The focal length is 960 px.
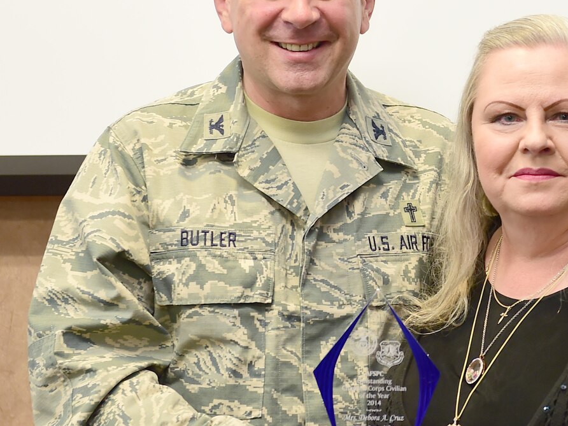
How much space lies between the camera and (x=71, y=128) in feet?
7.27

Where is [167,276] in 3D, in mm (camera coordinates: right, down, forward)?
(-188, 103, 1572)

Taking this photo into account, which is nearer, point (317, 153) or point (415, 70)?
point (317, 153)

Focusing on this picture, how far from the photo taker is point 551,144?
4.44 feet

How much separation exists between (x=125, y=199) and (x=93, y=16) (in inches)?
30.9

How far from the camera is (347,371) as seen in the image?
53.8 inches

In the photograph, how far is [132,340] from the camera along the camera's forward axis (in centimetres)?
154

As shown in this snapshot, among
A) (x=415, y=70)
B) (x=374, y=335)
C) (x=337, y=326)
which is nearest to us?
(x=374, y=335)

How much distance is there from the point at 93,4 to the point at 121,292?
0.94 metres

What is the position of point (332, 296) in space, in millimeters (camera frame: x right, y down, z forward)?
(79, 135, 1556)

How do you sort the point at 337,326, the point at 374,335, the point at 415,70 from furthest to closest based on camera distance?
the point at 415,70 > the point at 337,326 > the point at 374,335

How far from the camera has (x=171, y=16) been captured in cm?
220

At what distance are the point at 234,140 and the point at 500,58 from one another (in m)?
0.47

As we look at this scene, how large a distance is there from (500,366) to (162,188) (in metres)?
0.63

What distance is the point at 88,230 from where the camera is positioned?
60.6 inches

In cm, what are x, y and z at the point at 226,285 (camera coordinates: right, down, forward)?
(-9, 12, 156)

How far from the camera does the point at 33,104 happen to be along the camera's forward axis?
2.23 metres

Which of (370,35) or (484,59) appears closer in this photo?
(484,59)

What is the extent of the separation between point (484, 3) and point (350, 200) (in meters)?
0.72

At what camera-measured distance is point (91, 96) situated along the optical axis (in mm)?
2217

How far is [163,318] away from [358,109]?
0.50 m

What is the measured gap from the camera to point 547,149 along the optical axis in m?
1.36

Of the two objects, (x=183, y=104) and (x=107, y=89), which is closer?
(x=183, y=104)
